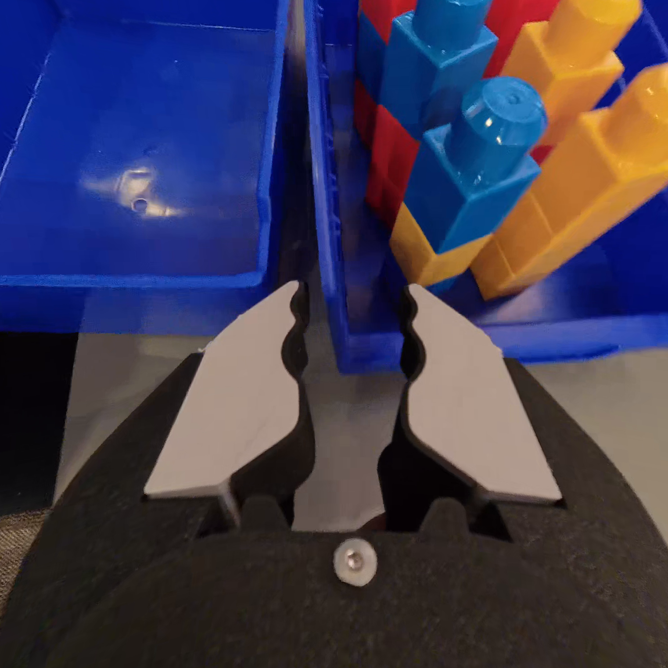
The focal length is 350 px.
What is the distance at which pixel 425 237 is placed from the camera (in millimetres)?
152

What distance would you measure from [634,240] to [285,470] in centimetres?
25.9

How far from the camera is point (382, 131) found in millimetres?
182

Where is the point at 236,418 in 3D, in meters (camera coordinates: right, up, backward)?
(-0.020, -0.017, -0.076)

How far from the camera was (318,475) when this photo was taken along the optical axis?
0.649 feet

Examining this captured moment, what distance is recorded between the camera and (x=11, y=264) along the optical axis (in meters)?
0.23

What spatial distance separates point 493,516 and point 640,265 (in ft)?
0.77

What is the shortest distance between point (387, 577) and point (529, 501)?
0.03 metres

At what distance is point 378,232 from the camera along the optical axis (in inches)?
9.36

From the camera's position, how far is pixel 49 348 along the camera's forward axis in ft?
0.91

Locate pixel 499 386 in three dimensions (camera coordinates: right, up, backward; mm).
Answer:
(39, -12, -82)

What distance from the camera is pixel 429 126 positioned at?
0.16 m

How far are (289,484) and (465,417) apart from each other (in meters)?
0.04

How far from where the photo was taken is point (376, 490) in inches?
7.70

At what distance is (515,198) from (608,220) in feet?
0.18

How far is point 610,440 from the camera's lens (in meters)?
0.20

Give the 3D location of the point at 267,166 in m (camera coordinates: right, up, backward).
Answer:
(-0.026, 0.068, -0.141)

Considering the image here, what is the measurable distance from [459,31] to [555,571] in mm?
163
